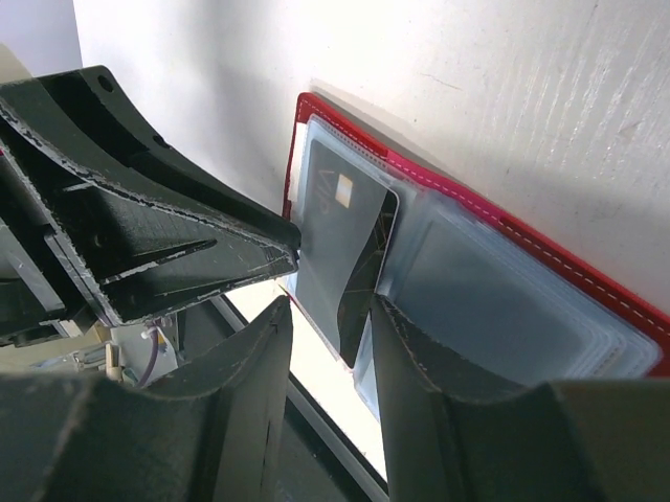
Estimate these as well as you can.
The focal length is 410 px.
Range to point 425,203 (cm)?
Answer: About 13.7 cm
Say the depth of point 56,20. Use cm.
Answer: About 53.8 cm
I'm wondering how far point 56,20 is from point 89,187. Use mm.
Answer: About 548 mm
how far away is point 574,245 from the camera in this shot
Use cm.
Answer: About 10.5 cm
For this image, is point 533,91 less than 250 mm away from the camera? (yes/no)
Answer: Yes
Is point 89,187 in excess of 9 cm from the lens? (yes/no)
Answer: Yes
